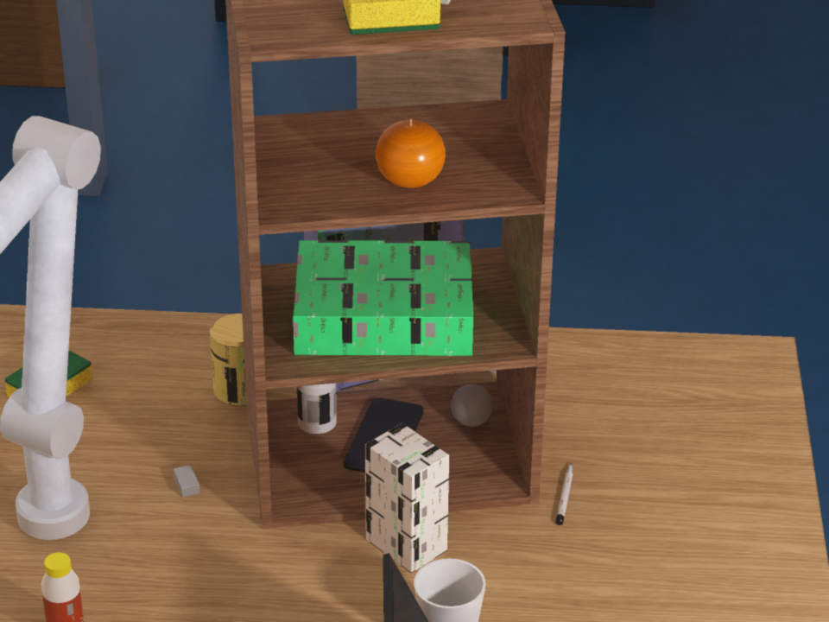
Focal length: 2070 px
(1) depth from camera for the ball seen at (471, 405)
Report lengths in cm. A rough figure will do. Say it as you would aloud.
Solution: Two hundred seventy-seven centimetres.
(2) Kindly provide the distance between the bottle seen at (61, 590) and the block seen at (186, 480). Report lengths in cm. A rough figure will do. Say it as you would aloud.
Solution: Thirty-one centimetres.
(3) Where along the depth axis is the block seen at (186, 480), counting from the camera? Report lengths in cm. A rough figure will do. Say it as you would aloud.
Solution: Two hundred seventy-one centimetres.
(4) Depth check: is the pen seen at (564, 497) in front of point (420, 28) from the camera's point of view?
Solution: No.
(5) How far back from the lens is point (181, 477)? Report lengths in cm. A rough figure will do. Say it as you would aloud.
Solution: Two hundred seventy-two centimetres.
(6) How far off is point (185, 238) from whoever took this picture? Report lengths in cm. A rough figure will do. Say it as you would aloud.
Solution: Four hundred fifty centimetres.
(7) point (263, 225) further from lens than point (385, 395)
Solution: No.
